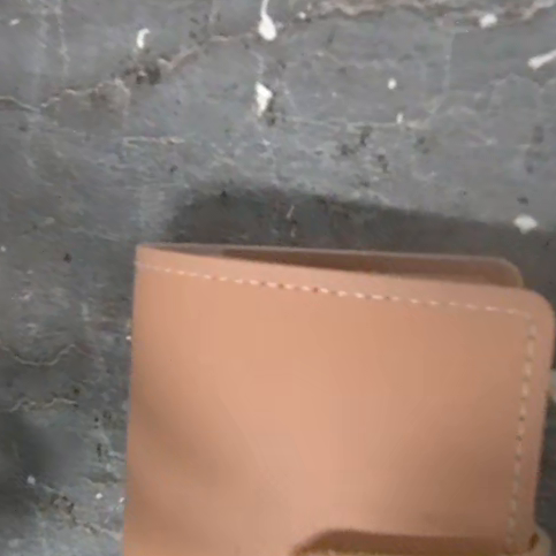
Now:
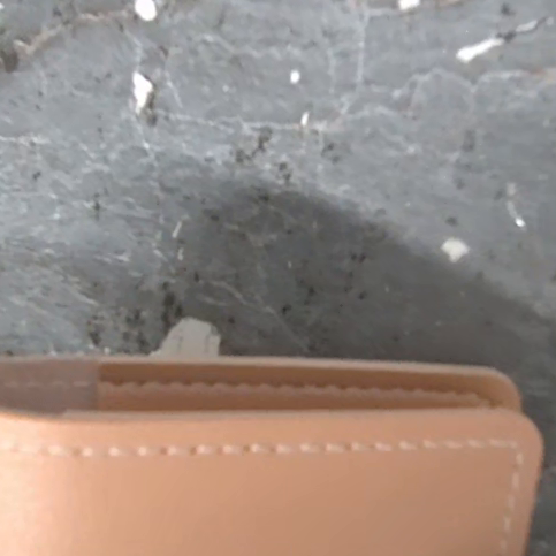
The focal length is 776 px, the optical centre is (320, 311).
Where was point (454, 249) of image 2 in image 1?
[524, 223]
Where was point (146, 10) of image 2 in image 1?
[268, 32]
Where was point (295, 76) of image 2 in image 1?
[392, 83]
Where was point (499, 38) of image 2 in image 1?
out of view
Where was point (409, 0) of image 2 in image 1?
[488, 19]
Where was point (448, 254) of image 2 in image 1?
[519, 228]
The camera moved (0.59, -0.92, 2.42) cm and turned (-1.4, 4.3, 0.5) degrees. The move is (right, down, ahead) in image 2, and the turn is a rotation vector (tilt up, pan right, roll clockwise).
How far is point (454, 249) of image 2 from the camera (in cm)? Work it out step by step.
Match in image 1: (524, 223)
Lens distortion: small
With the camera's turn undone = (524, 223) rotated by (1.4, -4.3, -0.5) degrees = (463, 204)
Disparity in y = 204 - 249 = -45 px
Pixels from centre = 204 - 311 = -107 px
Depth = (focal length · move down - pixels from centre · move ahead) / disparity = (776 · (-0.92) - (-107) · 2.42) / (-45) = (-713.92 - (-258.94)) / (-45) = -454.98 / (-45) = 10.1 cm
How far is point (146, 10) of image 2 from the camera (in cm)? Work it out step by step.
Match in image 1: (268, 32)
Lens distortion: small, but non-square pixels can throw off triangulation
Estimated depth ≈ 12.2 cm
